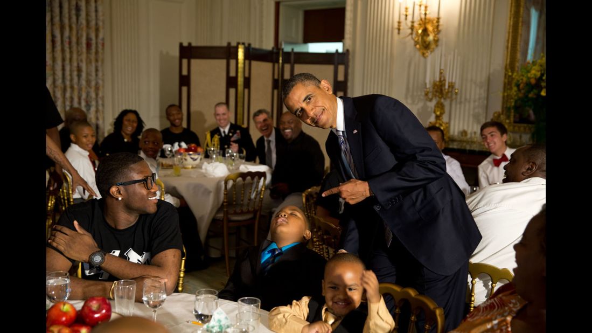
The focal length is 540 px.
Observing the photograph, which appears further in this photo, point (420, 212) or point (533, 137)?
point (533, 137)

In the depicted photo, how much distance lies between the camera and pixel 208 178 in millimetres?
4863

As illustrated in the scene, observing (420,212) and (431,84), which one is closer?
(420,212)

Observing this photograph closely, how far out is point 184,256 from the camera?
2.44m

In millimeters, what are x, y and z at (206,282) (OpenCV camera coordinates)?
(-746, 958, 4508)

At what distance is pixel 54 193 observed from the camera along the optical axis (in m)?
4.18

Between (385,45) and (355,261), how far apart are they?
5.92 metres

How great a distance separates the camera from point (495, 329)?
134 cm

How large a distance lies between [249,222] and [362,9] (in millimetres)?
4019

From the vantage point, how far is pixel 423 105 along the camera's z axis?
7.12 m

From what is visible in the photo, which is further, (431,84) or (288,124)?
(431,84)

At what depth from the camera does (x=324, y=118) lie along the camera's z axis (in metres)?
2.18

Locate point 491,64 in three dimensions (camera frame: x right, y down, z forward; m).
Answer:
(2.33, -1.22, 6.48)

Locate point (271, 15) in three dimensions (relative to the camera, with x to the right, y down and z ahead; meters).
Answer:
(-0.39, -2.37, 8.57)

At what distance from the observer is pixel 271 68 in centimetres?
773

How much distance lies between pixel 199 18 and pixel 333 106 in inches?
293

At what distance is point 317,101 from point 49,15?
20.7 feet

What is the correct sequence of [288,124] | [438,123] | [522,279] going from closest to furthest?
[522,279]
[288,124]
[438,123]

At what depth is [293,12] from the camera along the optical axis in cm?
885

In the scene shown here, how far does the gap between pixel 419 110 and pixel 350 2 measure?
1.84m

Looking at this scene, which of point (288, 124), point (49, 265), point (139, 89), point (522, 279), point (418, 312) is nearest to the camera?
point (522, 279)

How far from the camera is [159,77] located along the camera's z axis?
8.69 m

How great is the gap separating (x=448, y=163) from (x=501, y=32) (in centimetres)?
280
